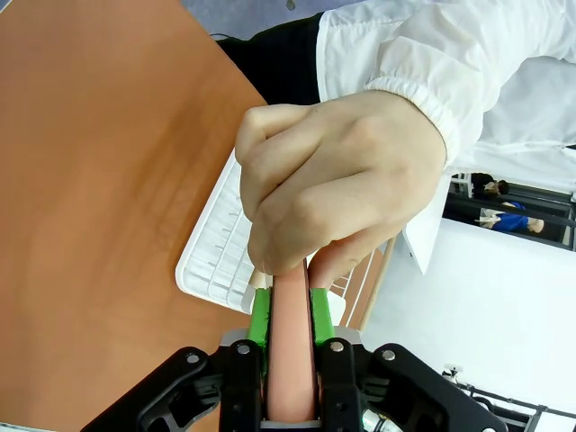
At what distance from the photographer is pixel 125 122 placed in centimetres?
34.1

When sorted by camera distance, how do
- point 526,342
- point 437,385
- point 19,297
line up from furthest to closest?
point 526,342 → point 19,297 → point 437,385

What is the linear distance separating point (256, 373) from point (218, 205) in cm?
39.7

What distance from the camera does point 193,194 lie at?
1.442ft

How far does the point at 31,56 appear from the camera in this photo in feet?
0.751

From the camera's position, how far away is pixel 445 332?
1.402 m

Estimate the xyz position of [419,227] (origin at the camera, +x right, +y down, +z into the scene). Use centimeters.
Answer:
(51.7, 2.4, 120.4)

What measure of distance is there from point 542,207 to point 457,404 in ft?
13.831

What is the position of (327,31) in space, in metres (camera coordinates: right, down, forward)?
(0.072, -0.342, 0.518)

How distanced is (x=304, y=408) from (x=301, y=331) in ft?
0.103

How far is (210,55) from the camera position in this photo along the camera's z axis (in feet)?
1.355

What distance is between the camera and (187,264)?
17.53 inches

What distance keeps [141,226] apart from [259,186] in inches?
10.81

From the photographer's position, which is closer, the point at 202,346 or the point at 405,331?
the point at 202,346

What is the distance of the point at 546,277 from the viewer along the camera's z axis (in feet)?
4.002

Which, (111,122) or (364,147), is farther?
(111,122)

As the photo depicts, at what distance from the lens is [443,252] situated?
1.543 metres

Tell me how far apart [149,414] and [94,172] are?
32.4 centimetres

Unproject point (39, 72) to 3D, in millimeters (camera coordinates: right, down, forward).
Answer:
(-257, -154, 243)

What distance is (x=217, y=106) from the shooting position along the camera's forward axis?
17.39 inches

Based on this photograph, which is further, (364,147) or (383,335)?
(383,335)

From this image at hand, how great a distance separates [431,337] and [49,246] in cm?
158.7

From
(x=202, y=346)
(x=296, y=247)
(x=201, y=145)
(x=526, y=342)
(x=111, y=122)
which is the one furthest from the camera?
(x=526, y=342)
